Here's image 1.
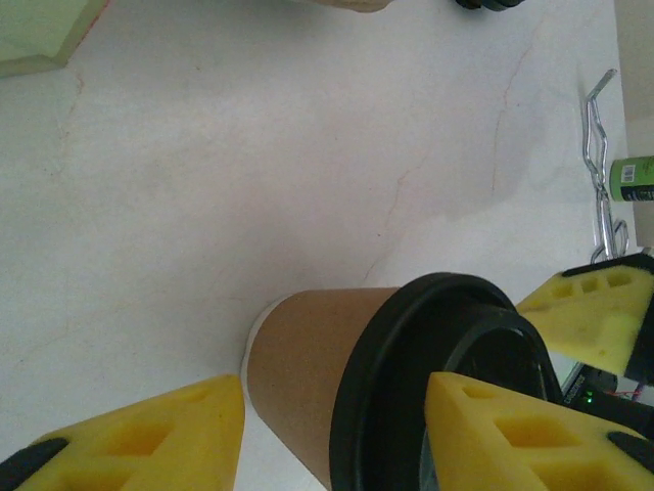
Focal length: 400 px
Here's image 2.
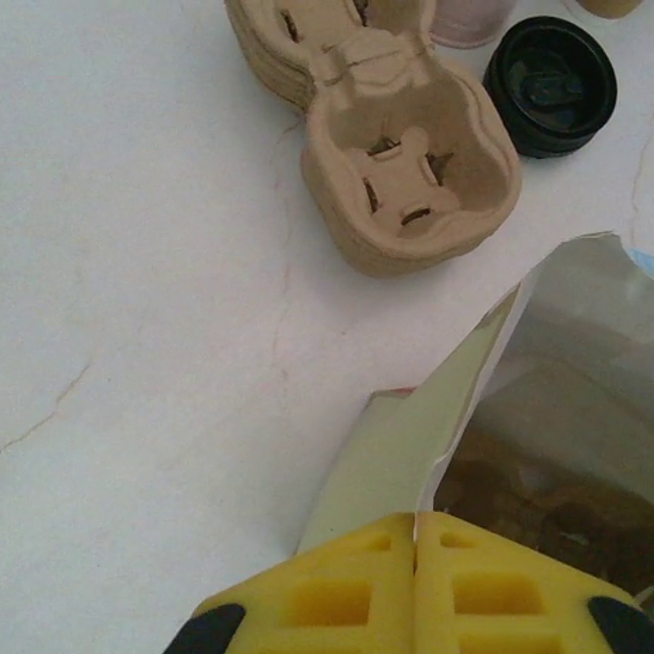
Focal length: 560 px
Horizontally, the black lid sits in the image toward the right.
